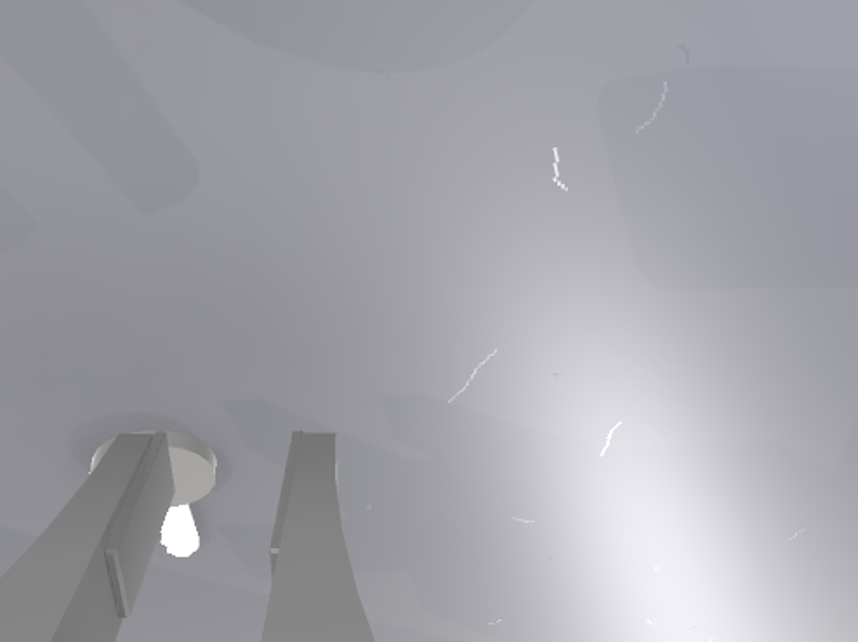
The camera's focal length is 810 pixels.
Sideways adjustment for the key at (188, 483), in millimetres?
Left 15 mm.
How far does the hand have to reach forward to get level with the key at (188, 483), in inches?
Roughly 0.9 in.
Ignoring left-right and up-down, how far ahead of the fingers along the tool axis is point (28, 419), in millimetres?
Roughly 16 mm.
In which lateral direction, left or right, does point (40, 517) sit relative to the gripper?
Left.
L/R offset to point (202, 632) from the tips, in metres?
Left 0.028 m.
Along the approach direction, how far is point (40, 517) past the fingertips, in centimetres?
Roughly 2.6 cm.
